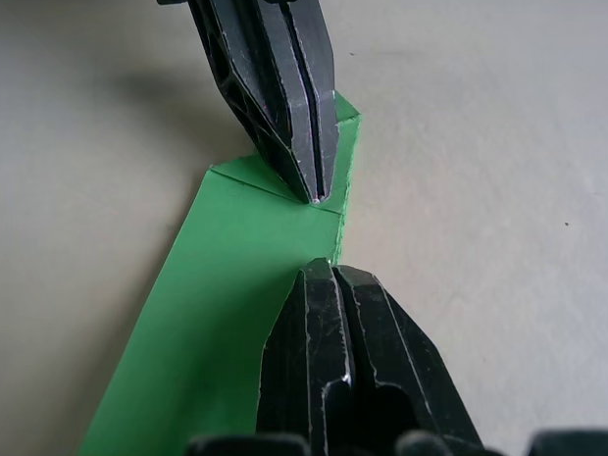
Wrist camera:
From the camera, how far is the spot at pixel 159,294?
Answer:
About 97 millimeters
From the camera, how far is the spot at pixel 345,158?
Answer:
About 124 millimeters
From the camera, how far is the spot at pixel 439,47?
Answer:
About 165 millimeters
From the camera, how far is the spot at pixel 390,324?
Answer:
About 70 millimeters
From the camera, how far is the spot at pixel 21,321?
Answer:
About 92 millimeters
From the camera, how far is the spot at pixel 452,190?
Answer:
About 132 millimeters
